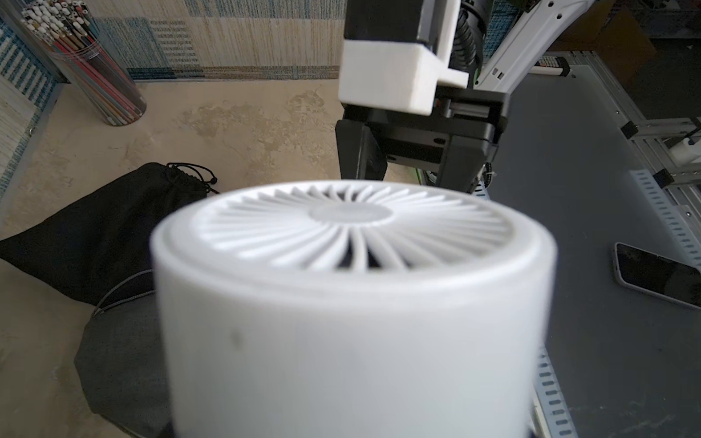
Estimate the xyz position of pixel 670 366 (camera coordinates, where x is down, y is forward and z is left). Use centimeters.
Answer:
(20.6, 45.9, -48.2)

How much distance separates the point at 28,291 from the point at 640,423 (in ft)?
2.906

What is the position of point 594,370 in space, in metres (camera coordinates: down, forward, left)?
(0.208, 0.450, -0.360)

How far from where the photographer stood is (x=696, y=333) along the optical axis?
0.482 meters

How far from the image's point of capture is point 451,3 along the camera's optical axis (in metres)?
0.117

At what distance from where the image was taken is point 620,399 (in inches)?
17.16

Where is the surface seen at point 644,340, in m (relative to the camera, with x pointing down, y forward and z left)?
(0.176, 0.472, -0.456)

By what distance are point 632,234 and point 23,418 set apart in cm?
96.0

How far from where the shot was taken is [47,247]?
37.4cm

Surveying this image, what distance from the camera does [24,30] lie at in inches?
21.25

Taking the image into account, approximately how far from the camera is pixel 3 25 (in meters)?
0.516

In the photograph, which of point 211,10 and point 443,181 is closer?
point 443,181

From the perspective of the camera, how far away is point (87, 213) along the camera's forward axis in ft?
1.319

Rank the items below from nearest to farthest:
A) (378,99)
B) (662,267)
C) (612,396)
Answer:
(378,99)
(612,396)
(662,267)

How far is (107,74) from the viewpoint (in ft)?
1.641

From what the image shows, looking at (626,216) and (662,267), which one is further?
(626,216)

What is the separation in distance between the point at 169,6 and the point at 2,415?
644 mm

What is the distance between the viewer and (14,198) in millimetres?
503

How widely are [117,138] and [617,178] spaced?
3.246 feet

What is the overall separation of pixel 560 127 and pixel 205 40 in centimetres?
79.3

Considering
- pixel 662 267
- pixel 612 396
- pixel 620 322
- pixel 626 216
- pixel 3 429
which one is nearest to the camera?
pixel 3 429

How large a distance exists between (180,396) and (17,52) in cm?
82.5
